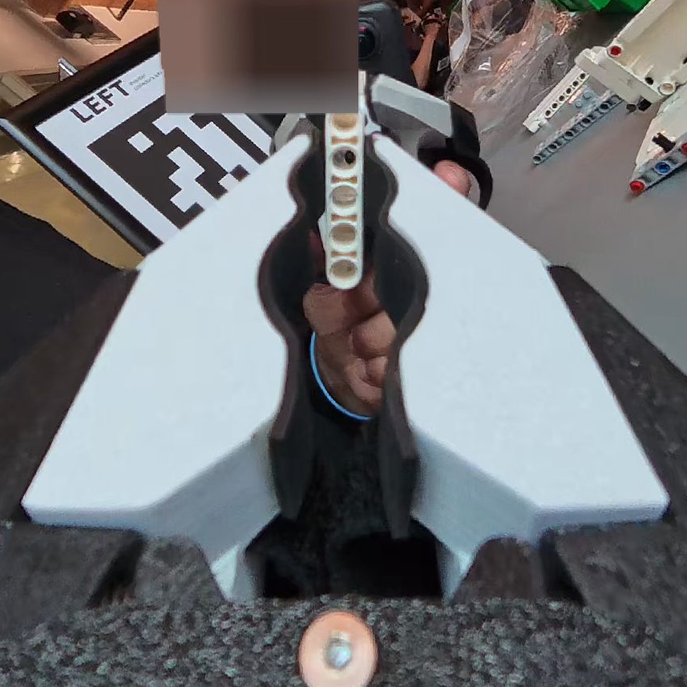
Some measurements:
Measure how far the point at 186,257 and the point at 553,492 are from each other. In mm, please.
59 mm
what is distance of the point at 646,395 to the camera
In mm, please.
78 mm
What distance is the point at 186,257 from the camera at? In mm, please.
96 mm
